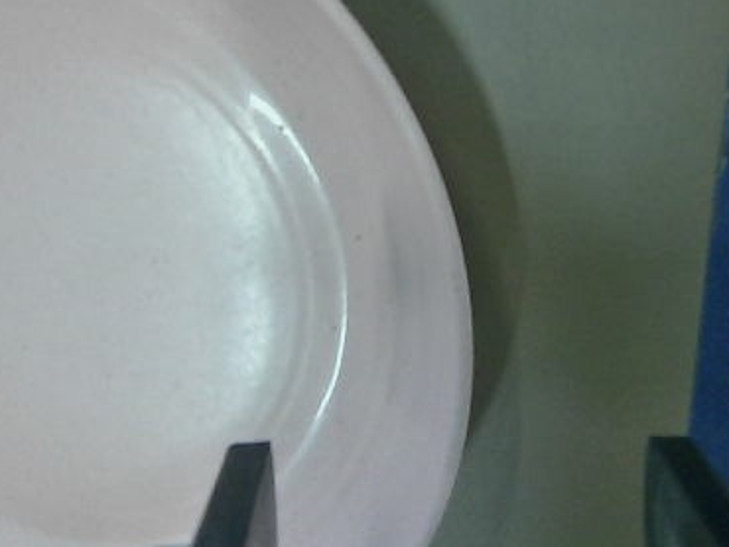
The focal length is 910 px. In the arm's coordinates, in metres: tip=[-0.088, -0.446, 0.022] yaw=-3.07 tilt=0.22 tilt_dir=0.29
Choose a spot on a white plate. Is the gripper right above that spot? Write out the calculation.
White plate: pixel (101, 213)
Where the gripper would land: (472, 430)
Offset right in the picture ≈ -0.085 m
Offset up in the picture ≈ 0.038 m
Picture right, in the arm's axes = (cos(yaw), sin(yaw)) = (cos(-3.07), sin(-3.07)) = (-0.997, -0.072)
Picture up, in the arm's axes = (-sin(yaw), cos(yaw)) = (0.072, -0.997)
Move = offset right × picture right + offset up × picture up = -0.085 × (-0.997, -0.072) + 0.038 × (0.072, -0.997) = (0.087, -0.032) m
Target = tip + move = (-0.088, -0.446) + (0.087, -0.032) = (-0.001, -0.478) m
Length of the move = √(0.087² + (-0.032)²) = 0.093 m
Lined up (within 0.02 m)? 0.093 ≥ 0.02, so no
